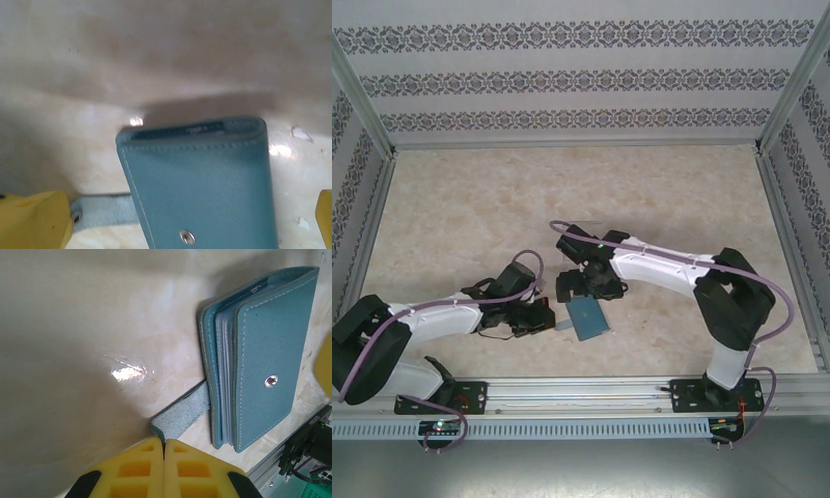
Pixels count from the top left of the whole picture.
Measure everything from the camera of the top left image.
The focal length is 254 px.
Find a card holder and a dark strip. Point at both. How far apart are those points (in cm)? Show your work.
Card holder: at (204, 194), depth ~ 11.3 cm
Dark strip: at (191, 132), depth ~ 12.0 cm
Offset across the image ~ 2.8 cm
Depth offset = 12.0 - 11.3 = 0.7 cm
Total distance = sqrt(offset across the image**2 + depth offset**2) = sqrt(2.8**2 + 0.7**2) = 2.9 cm
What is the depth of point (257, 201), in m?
0.11
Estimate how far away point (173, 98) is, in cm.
12.5
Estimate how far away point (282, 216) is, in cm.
13.7
